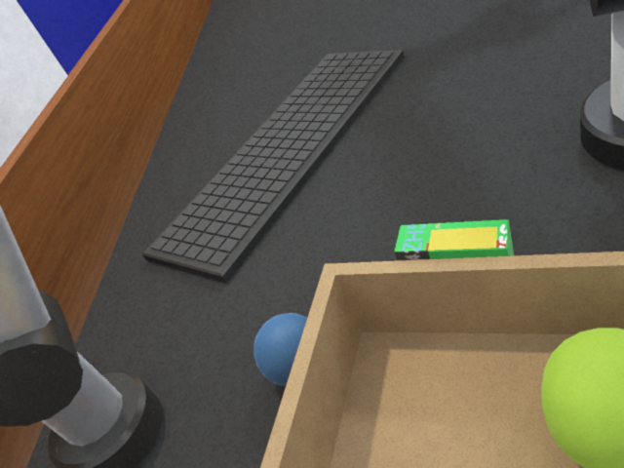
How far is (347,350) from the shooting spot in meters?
0.428

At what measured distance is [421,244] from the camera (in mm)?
398

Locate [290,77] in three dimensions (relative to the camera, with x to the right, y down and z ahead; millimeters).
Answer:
(-34, -245, 870)

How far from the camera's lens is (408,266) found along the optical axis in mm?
396

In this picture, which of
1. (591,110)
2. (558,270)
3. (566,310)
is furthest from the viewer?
(591,110)

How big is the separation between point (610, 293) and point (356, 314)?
0.181m

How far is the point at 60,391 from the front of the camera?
15.00 inches

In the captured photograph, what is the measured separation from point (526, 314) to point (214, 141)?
536mm

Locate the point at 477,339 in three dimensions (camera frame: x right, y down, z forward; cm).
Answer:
(12.4, 8.0, 41.8)

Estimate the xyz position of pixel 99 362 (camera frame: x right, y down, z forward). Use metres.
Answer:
(-0.208, 0.126, 0.545)

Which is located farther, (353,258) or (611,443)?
(353,258)

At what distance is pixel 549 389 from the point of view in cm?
30.8

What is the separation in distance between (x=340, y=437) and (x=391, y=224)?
0.222m

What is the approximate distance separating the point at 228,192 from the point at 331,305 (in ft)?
0.964

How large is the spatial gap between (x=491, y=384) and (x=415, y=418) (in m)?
0.058

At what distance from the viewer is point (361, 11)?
967mm

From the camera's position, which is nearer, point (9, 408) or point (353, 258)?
point (9, 408)

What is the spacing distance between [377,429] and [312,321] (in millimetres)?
90

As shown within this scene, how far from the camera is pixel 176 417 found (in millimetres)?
464

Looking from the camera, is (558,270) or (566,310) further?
(566,310)

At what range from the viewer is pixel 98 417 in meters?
0.423

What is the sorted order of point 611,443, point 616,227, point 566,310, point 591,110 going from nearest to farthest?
point 611,443 < point 566,310 < point 616,227 < point 591,110

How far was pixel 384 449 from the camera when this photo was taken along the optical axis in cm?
38.0
